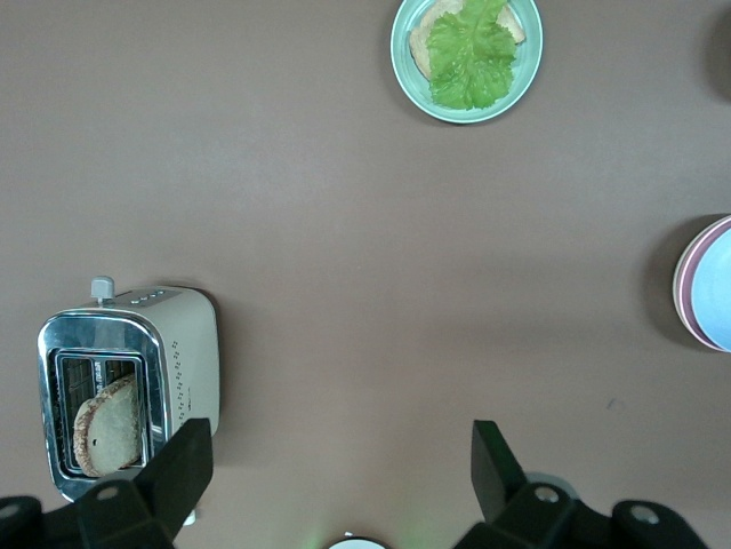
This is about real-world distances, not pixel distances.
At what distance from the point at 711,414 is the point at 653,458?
107mm

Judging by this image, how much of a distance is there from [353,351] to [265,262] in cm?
18.9

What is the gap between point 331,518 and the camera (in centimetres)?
71.9

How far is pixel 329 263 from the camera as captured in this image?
0.657 m

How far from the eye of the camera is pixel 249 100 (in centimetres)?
62.8

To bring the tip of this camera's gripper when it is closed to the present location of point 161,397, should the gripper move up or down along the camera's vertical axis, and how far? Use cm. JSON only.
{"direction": "down", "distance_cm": 8.2}

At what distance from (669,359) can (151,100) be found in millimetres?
855

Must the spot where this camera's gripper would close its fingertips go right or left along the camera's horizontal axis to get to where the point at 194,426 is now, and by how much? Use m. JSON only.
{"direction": "left", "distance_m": 0.046}

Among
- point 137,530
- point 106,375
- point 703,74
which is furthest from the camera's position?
point 703,74

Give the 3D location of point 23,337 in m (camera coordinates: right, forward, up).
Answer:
(-0.546, 0.692, -0.092)

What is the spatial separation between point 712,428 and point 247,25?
2.979 ft

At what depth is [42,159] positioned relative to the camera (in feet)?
2.134

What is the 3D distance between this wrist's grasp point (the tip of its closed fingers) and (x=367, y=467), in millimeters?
589

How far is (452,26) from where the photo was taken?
0.589m

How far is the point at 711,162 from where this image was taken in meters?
0.618

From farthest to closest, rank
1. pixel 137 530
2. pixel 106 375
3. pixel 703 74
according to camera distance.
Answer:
pixel 703 74, pixel 106 375, pixel 137 530

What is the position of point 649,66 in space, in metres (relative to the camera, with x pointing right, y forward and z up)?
(0.385, 0.602, 0.292)

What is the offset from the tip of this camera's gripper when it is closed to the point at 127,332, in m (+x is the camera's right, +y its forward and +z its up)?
(-0.280, 0.364, -0.001)

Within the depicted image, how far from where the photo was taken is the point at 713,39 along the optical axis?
1.951 feet

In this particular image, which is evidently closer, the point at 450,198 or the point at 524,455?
the point at 450,198

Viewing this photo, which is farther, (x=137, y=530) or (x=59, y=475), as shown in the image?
(x=59, y=475)

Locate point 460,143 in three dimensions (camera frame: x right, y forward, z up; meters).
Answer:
(0.130, 0.626, 0.192)

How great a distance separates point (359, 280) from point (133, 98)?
0.419 m

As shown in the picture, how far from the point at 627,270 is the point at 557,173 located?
0.580 feet

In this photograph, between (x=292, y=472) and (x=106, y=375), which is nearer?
(x=106, y=375)

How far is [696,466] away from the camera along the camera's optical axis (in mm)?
681

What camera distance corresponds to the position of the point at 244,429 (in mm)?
702
